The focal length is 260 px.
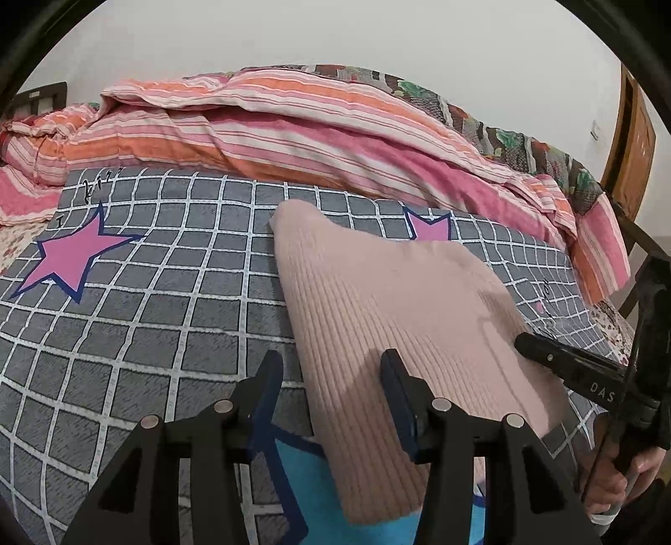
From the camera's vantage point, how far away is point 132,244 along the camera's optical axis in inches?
8.41

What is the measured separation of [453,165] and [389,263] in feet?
0.871

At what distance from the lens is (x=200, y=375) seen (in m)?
0.134

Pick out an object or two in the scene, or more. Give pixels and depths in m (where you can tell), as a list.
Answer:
- pink ribbed knit garment [399,302]: 0.174 m
- grey checked bedsheet [147,315]: 0.157 m
- wooden door [633,138]

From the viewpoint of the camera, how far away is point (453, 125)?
0.418 m

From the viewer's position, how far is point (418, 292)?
19.3cm

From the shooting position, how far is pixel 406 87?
400 mm

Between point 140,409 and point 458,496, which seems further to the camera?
point 140,409

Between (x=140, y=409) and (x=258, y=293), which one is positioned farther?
(x=258, y=293)

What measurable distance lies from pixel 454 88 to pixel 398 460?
0.705 m

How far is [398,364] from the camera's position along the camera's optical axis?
106 millimetres

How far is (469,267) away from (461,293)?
54mm

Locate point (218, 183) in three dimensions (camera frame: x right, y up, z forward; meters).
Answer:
(-0.143, 0.137, 0.284)

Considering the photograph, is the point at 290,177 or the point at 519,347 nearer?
the point at 519,347

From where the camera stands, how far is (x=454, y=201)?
37.0cm

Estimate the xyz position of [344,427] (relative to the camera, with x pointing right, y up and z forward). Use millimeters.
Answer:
(6, -62, 106)

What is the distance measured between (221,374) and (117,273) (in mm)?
151

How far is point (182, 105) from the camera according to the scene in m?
0.251
